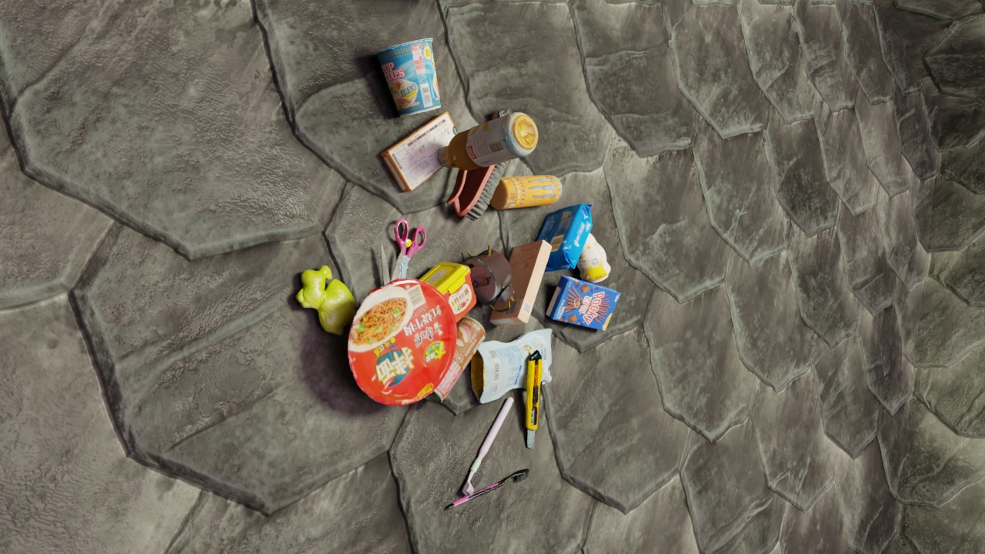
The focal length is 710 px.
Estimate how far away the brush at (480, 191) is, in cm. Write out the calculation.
Edge pixels: (500, 163), (473, 220)
Real size across the line of sight ≈ 11.1 cm
Apparent size = √((500 − 473)² + (220 − 163)²) = 63 px
Depth = focal length × real size / apparent size = 710 × 11.1 / 63 = 125.1 cm
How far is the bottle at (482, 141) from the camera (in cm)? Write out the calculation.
Edge pixels: (440, 161), (537, 127)
Real size across the line of sight ≈ 16.5 cm
Apparent size = √((537 − 440)² + (161 − 127)²) = 103 px
Depth = focal length × real size / apparent size = 710 × 16.5 / 103 = 113.7 cm
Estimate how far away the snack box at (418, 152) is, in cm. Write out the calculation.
Edge pixels: (391, 175), (456, 132)
Real size across the line of sight ≈ 13.2 cm
Apparent size = √((456 − 391)² + (175 − 132)²) = 78 px
Depth = focal length × real size / apparent size = 710 × 13.2 / 78 = 120.2 cm
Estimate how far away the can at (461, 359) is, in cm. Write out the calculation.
Edge pixels: (471, 317), (441, 401)
Real size across the line of sight ≈ 14.7 cm
Apparent size = √((471 − 441)² + (401 − 317)²) = 89 px
Depth = focal length × real size / apparent size = 710 × 14.7 / 89 = 117.3 cm
